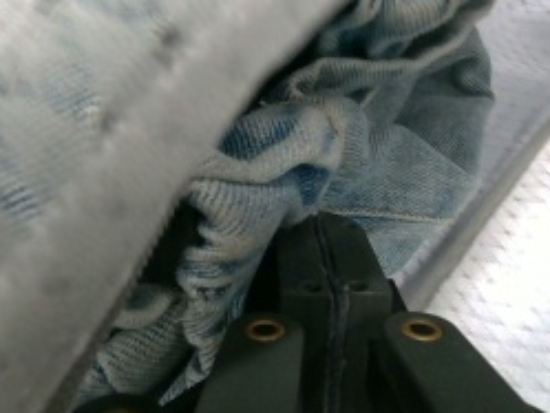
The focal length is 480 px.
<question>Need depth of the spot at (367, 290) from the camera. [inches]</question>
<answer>3.0</answer>
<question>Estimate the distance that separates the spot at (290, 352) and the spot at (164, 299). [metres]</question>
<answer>0.024</answer>
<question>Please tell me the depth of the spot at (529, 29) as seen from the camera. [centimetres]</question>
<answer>20.8</answer>
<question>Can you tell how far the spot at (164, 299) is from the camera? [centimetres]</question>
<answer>7.7</answer>
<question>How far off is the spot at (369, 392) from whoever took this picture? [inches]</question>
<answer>2.9</answer>
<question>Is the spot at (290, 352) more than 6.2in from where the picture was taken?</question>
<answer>No</answer>
